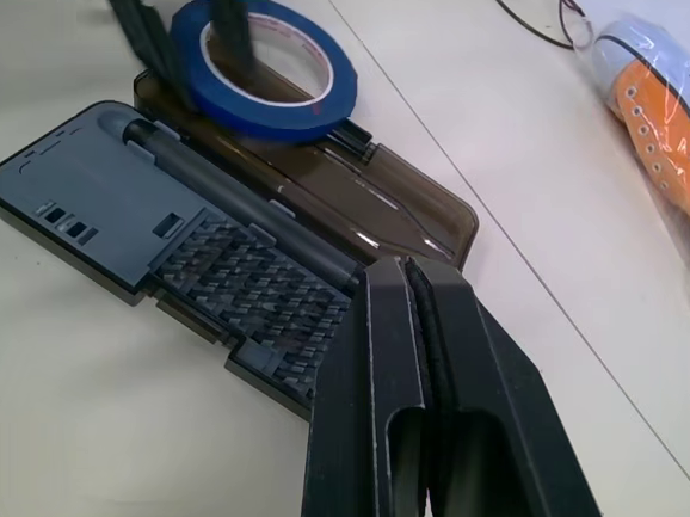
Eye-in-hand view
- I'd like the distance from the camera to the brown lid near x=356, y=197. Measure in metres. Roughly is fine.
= 0.28
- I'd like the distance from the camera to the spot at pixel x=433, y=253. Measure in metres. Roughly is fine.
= 0.28
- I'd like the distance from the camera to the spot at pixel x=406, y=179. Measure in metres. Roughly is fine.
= 0.30
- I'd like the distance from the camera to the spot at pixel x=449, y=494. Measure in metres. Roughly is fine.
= 0.06
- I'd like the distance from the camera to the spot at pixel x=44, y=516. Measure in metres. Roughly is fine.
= 0.16
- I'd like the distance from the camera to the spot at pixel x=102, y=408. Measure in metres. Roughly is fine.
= 0.18
